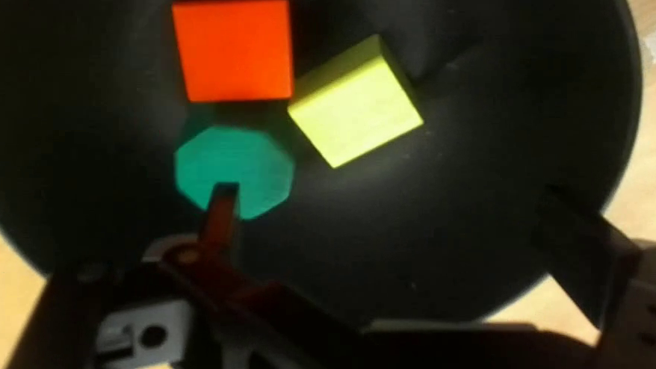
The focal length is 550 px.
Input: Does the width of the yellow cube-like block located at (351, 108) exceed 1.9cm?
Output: Yes
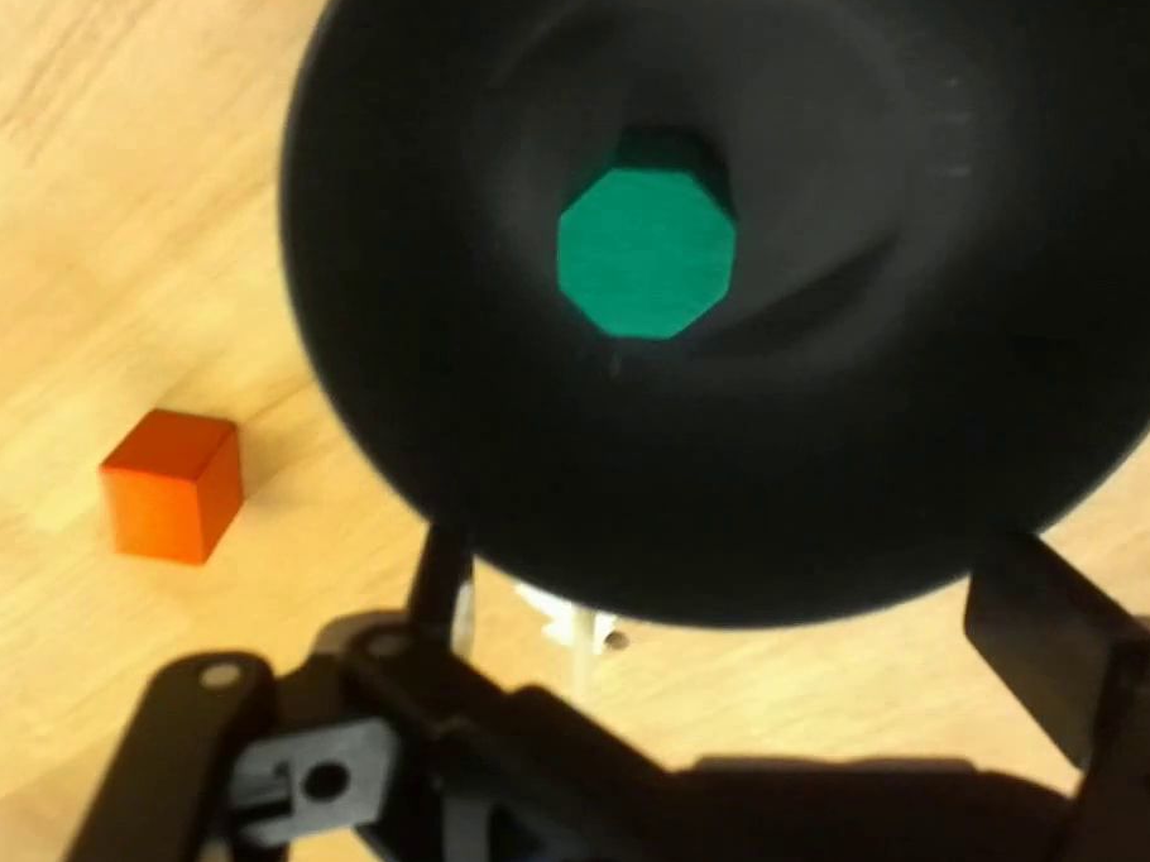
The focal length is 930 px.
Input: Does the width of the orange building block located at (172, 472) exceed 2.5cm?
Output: Yes
